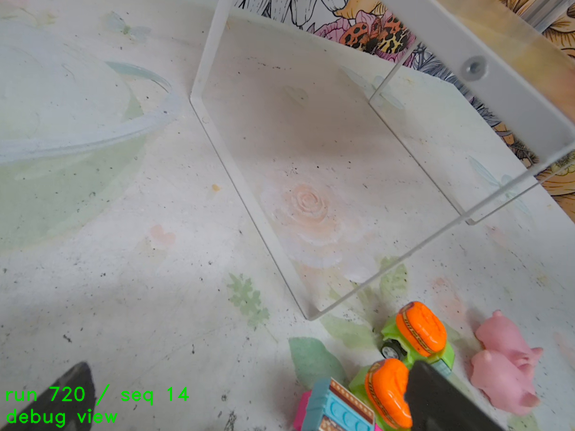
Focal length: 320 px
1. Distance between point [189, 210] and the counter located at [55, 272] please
8.6 centimeters
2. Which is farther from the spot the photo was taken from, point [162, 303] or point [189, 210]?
point [189, 210]
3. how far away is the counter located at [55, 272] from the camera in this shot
15.4 centimeters
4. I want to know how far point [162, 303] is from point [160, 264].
2.2 centimeters
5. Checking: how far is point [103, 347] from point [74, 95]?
17.3 centimeters
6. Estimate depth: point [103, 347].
14.9 centimeters
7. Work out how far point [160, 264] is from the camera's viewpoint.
18.6 centimeters
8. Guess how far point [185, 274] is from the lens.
19.1 centimeters
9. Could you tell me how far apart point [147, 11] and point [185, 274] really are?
28.8 centimeters
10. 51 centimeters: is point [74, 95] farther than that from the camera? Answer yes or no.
no
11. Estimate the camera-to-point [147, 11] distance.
32.2 centimeters
